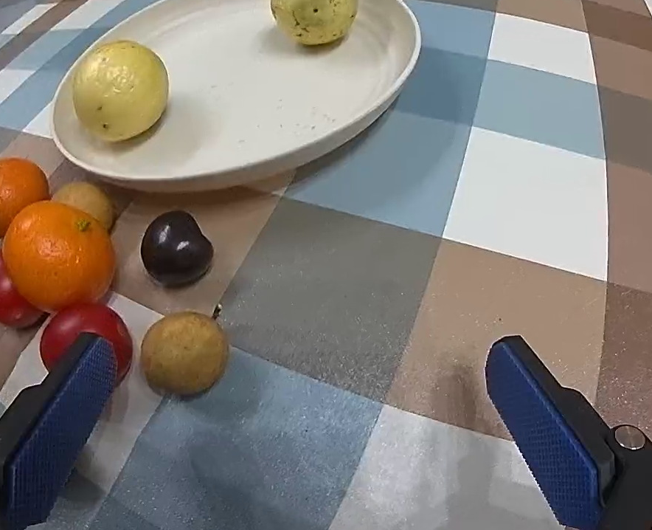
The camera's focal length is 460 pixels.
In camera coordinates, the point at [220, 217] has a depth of 18.5 cm.
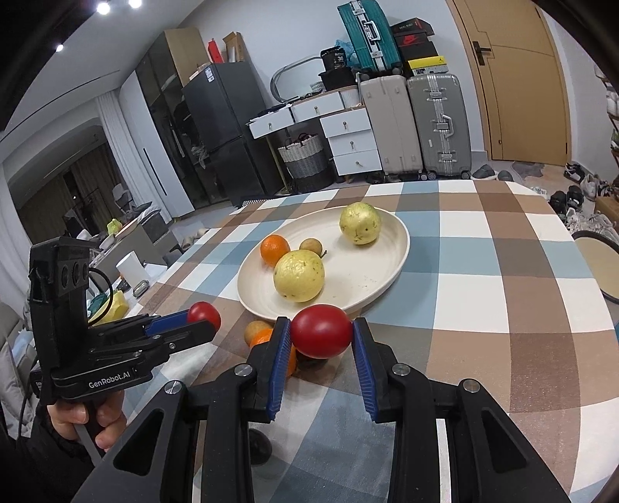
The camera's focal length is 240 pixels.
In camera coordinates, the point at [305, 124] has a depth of 176.8 cm.
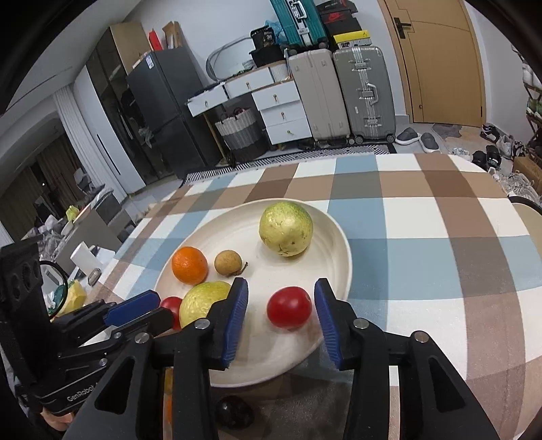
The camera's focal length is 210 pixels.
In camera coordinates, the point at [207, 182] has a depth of 45.0 cm.
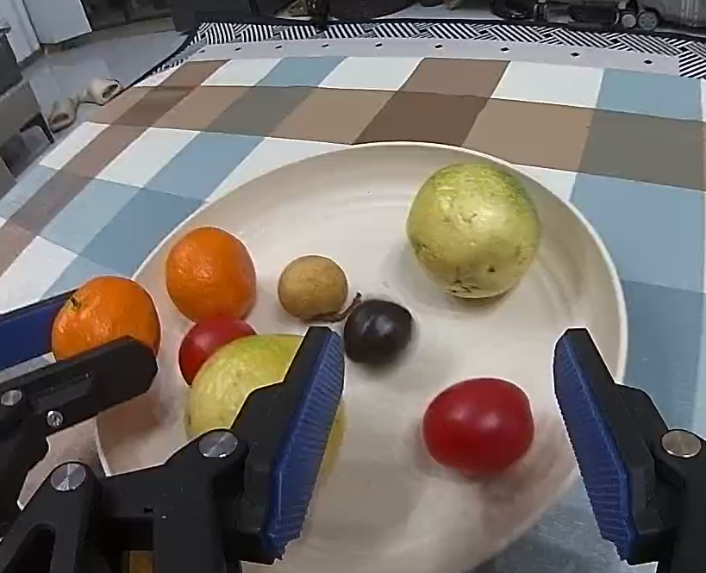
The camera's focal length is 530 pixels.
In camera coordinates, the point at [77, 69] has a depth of 238.4 cm.
